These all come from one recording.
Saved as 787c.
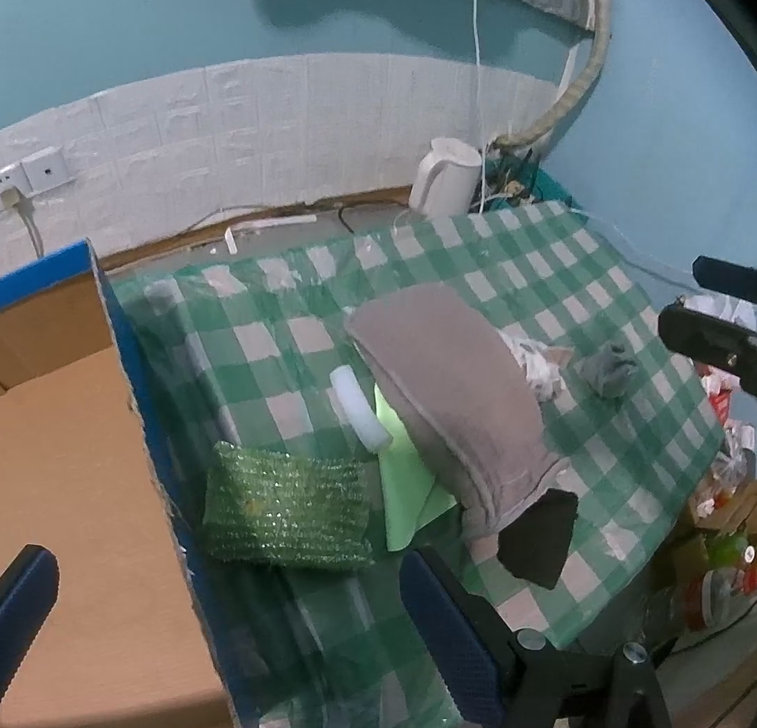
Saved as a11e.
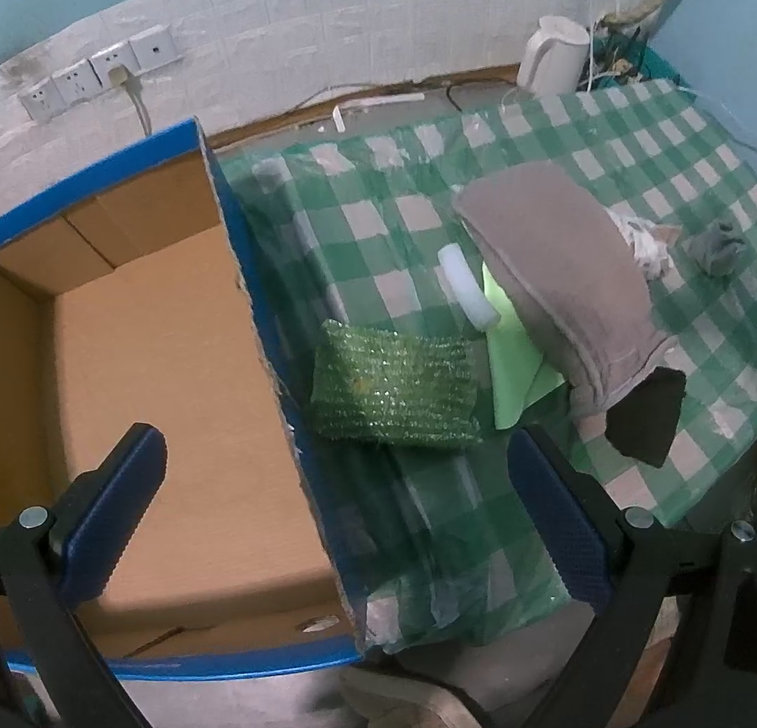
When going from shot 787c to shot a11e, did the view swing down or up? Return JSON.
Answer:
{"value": "down"}
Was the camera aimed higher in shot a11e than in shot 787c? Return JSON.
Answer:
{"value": "no"}
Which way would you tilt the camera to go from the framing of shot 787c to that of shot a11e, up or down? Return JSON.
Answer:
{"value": "down"}
